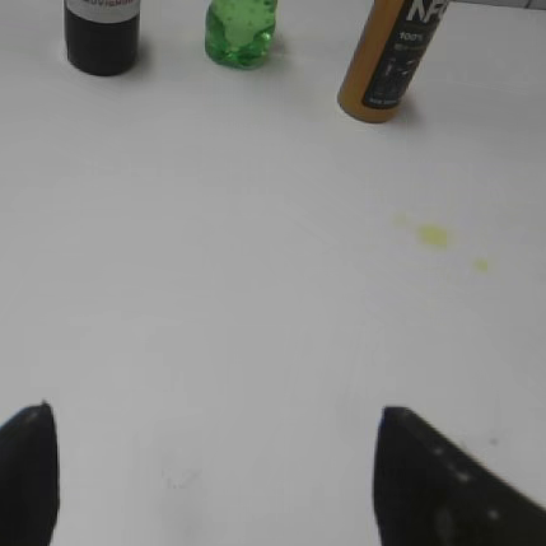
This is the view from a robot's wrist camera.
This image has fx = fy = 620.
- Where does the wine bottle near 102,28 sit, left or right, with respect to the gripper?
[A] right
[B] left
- B
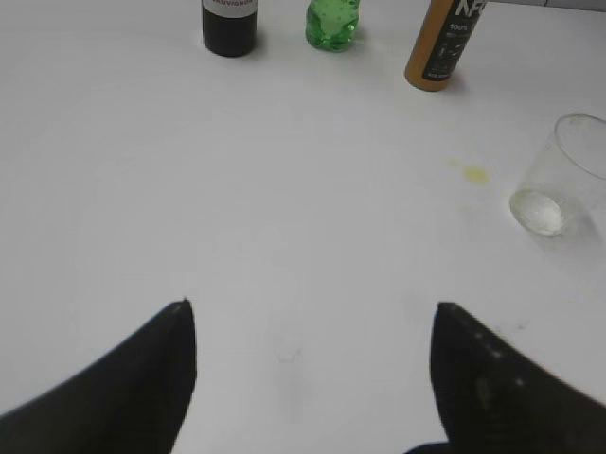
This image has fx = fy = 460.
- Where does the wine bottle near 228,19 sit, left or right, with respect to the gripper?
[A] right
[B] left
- B
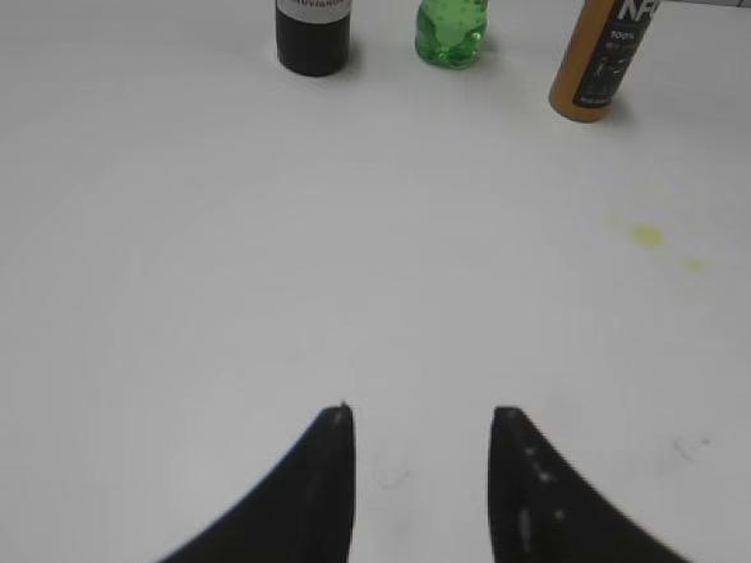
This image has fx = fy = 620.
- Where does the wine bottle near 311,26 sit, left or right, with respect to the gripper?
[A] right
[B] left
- B
